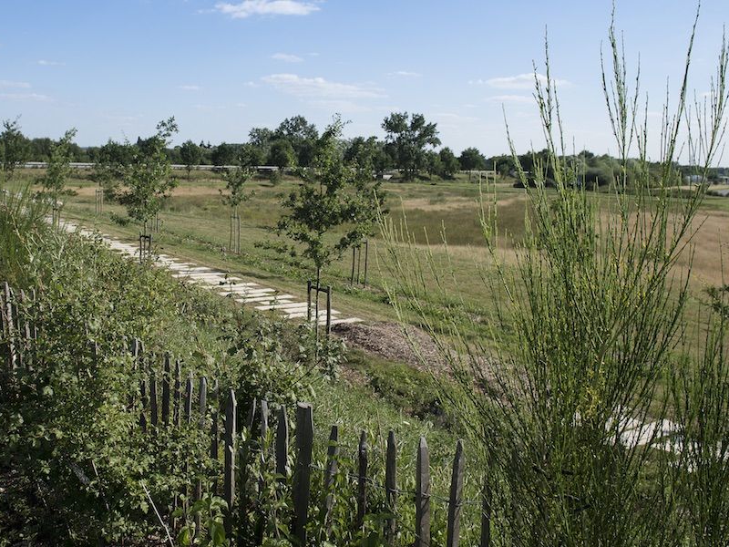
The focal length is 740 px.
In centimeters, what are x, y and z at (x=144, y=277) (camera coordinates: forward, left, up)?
(536, 164, -3)

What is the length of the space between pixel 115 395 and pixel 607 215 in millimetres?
2640

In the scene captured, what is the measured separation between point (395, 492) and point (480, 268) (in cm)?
97

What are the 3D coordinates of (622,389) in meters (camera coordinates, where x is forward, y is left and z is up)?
(2.10, -0.70, -0.32)

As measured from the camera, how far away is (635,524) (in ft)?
7.07

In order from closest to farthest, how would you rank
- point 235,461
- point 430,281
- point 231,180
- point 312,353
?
point 235,461, point 312,353, point 430,281, point 231,180

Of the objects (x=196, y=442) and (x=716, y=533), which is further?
(x=196, y=442)

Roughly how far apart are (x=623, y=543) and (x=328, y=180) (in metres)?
10.3

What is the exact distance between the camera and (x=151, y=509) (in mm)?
3766

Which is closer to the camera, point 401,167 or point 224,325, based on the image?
point 224,325

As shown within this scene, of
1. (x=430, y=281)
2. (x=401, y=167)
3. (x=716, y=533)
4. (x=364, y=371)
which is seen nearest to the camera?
(x=716, y=533)

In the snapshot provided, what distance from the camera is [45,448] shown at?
13.0 feet

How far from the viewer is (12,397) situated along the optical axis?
5090 mm

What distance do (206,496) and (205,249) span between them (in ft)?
63.4

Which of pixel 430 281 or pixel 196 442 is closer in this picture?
pixel 196 442

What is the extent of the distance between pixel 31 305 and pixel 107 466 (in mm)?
1311

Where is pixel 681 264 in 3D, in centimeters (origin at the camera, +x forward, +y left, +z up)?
(240, -97, 3)

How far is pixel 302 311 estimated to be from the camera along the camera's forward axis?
527 inches

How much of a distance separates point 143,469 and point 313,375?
1.10m

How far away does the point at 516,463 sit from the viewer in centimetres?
224

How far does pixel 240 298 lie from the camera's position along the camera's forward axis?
13.9m

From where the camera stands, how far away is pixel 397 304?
2439 mm

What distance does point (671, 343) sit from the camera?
2182mm
